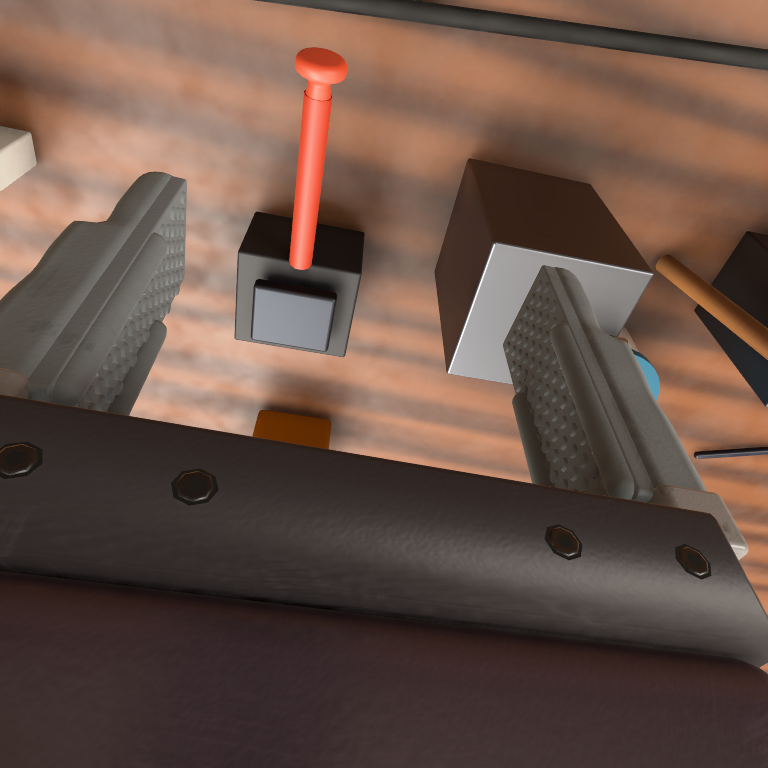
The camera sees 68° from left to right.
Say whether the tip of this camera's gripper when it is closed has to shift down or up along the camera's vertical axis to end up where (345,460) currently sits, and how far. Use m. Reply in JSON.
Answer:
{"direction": "down", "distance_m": 0.040}

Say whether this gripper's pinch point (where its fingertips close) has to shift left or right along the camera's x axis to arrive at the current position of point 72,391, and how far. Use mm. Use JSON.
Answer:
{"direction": "left", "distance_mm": 39}

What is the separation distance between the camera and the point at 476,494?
70 mm

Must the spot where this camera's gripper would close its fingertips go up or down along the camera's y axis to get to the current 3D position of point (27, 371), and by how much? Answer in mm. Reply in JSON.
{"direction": "down", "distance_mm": 28}

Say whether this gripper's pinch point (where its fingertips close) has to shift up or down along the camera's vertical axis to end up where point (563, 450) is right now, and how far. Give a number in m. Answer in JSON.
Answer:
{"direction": "down", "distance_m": 0.044}

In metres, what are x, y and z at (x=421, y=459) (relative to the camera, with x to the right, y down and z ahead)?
(0.043, 0.086, 0.646)

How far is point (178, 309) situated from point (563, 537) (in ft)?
1.650

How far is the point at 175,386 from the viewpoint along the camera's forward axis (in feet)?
1.895

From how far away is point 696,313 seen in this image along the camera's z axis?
50.7 centimetres

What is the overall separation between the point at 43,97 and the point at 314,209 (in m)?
0.220

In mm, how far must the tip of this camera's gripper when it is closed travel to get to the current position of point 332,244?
299

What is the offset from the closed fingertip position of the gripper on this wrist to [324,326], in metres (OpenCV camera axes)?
(-0.039, -0.013, 0.272)

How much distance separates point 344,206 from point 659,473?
1.302 ft

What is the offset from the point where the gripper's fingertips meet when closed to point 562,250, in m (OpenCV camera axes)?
(0.110, -0.048, 0.179)

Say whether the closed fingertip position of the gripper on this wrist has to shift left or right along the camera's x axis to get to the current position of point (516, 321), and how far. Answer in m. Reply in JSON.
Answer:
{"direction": "right", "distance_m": 0.043}

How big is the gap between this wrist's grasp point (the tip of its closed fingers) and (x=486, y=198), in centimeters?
24.7

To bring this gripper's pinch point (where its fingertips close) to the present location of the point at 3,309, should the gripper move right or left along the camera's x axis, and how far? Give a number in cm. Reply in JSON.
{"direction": "left", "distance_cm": 5.2}

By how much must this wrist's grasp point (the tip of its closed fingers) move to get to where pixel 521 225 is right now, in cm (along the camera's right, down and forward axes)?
(9.0, -6.7, 19.5)

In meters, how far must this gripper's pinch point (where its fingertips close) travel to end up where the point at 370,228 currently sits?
0.329

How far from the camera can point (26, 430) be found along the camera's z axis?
0.060 m
